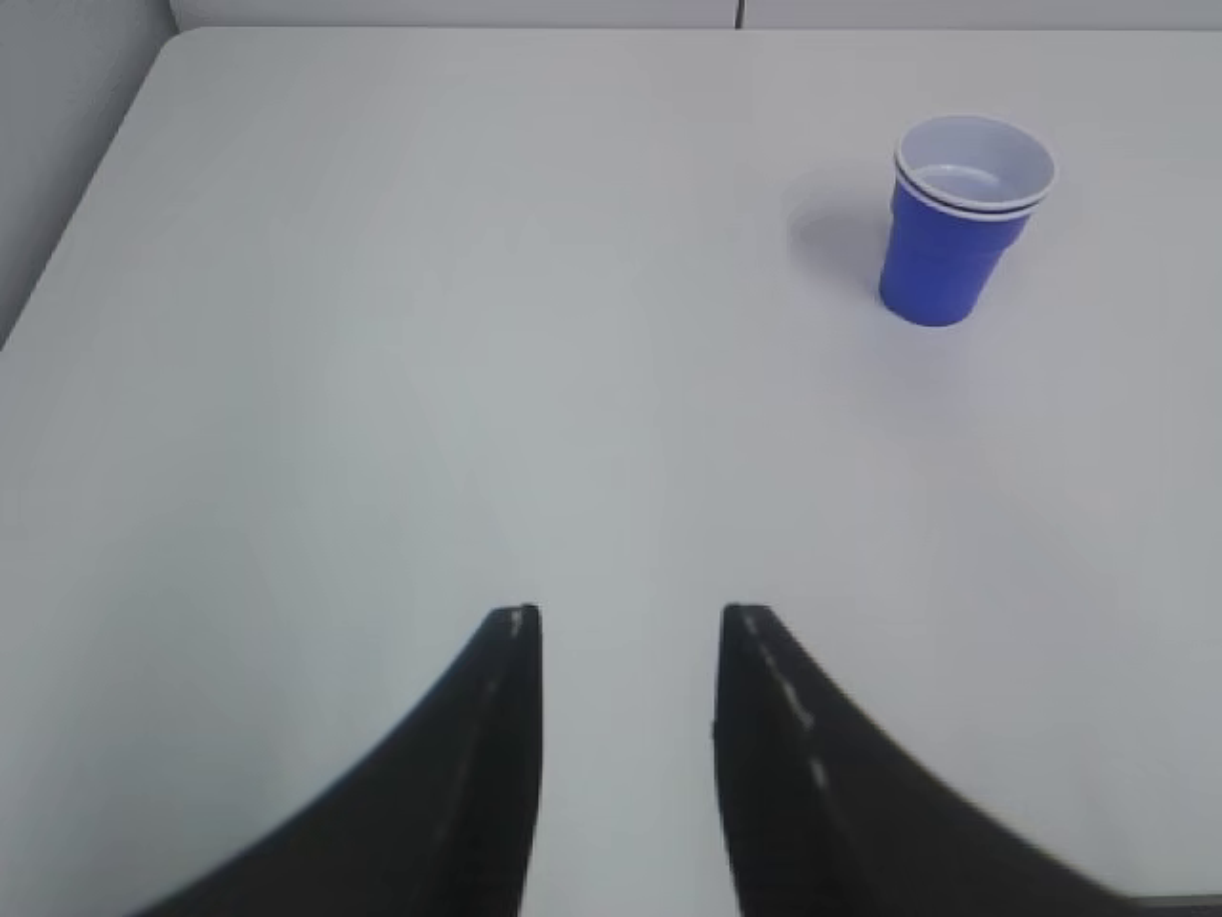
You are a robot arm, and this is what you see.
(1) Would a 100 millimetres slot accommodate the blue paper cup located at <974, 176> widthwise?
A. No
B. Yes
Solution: B. Yes
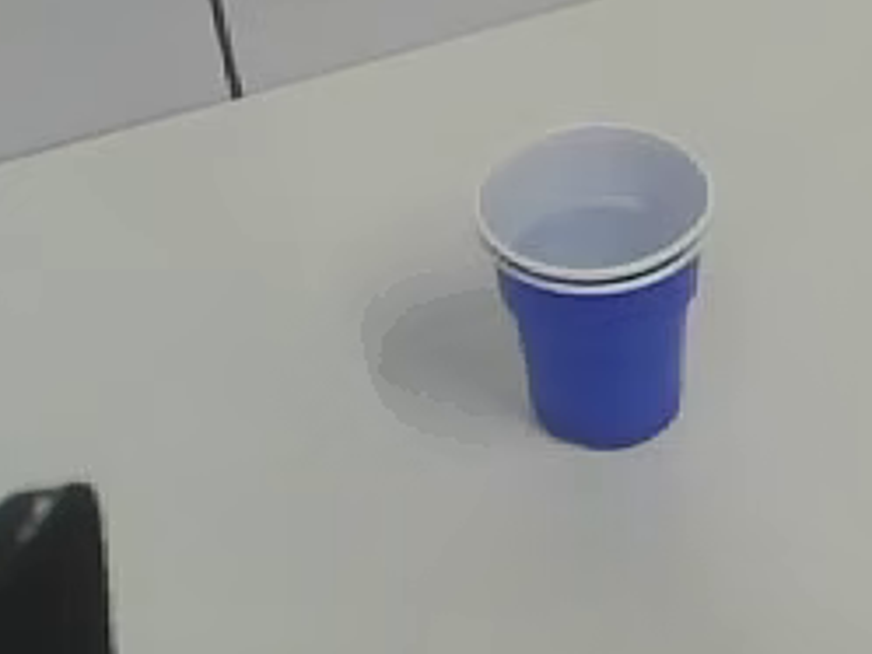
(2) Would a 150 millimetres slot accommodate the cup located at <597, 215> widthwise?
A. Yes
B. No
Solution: A. Yes
